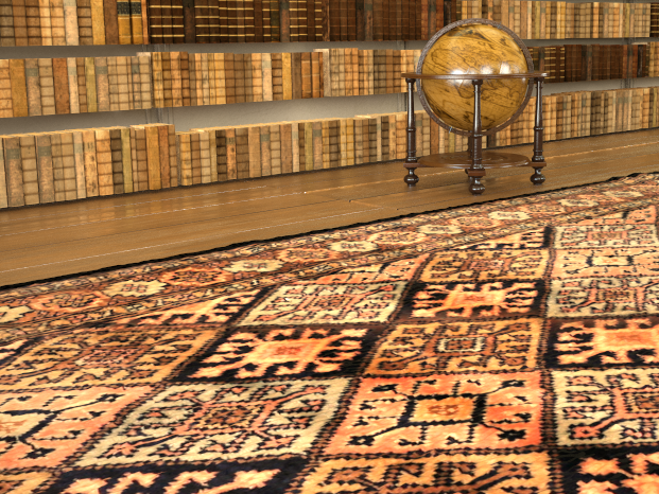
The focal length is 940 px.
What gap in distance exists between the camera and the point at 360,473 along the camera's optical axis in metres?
2.74

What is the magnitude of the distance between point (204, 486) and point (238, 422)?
18.1 inches

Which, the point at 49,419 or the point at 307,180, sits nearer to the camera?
the point at 49,419

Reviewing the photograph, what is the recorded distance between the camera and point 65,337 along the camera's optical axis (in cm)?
410

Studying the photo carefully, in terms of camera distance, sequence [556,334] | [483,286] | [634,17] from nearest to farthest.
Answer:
1. [556,334]
2. [483,286]
3. [634,17]

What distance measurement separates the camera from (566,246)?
18.4 feet

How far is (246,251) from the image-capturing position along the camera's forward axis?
5666 millimetres

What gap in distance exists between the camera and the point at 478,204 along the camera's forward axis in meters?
7.11

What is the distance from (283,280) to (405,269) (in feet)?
2.21

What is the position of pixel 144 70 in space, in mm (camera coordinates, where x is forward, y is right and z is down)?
(8363, -1633, -1567)

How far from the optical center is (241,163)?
28.3 feet

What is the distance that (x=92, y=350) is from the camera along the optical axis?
3916mm

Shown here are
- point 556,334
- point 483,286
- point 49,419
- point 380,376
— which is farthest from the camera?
point 483,286

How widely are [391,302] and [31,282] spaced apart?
196 centimetres

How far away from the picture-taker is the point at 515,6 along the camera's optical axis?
1126 cm

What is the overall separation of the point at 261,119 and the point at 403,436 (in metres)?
7.22

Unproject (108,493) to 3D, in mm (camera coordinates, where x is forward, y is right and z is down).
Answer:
(2678, -613, 686)

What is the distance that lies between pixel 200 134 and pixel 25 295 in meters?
3.75

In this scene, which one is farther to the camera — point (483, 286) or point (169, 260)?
point (169, 260)

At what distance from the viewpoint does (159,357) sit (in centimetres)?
381

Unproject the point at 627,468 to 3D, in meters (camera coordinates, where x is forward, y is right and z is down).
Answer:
(2.72, 0.86, 0.64)

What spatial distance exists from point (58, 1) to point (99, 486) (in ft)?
19.5

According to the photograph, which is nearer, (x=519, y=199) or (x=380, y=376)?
(x=380, y=376)
